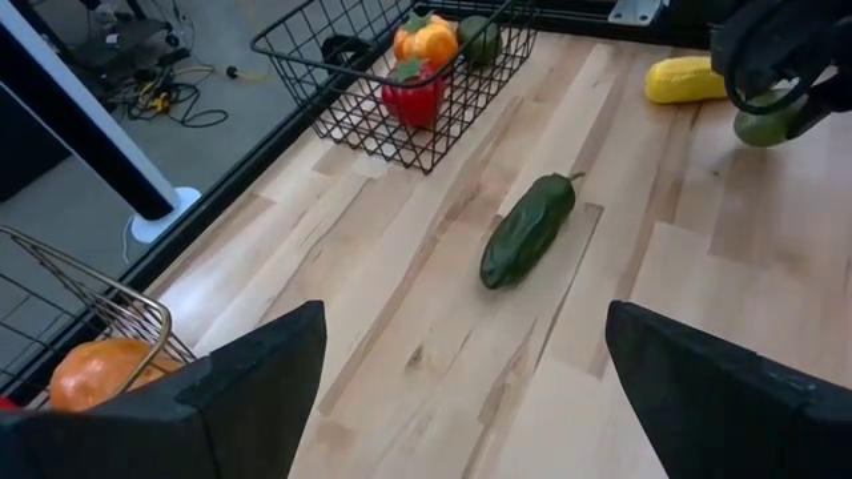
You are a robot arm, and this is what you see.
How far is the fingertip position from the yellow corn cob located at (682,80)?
17.6 in

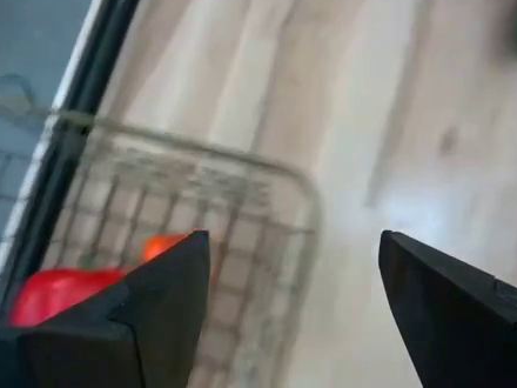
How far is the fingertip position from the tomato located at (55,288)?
7.6 in

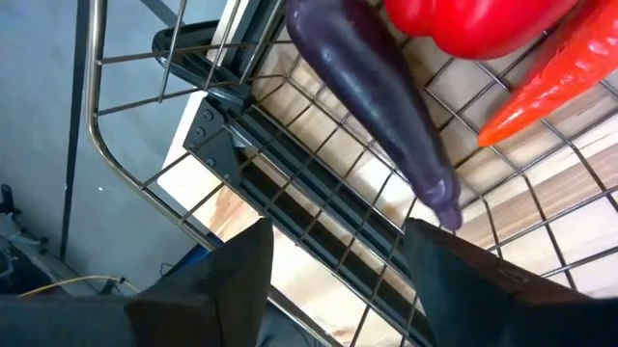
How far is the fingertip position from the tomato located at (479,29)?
3.3 in

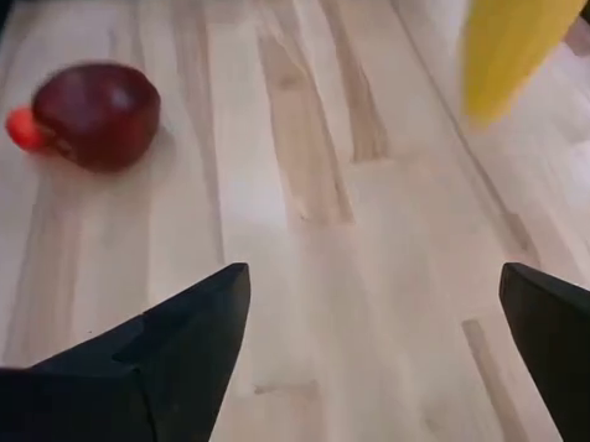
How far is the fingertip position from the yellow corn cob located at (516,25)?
4.1 in

